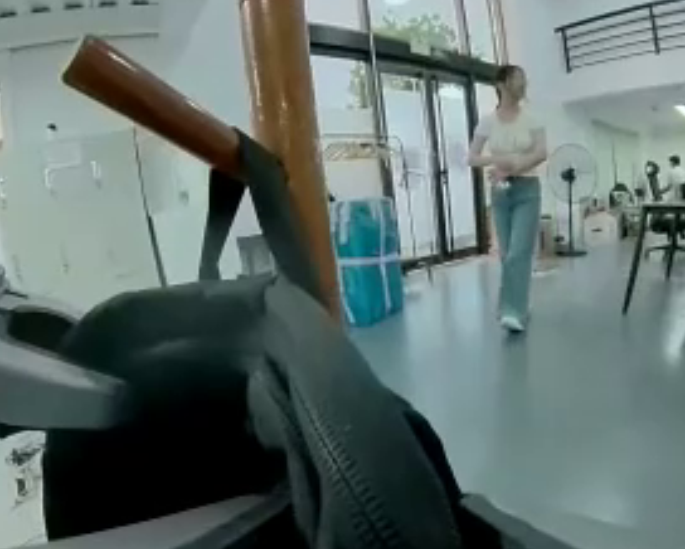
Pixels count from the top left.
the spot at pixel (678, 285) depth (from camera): 8.0 feet
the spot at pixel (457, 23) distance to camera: 14.6 feet
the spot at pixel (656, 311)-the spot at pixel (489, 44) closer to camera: the spot at pixel (656, 311)
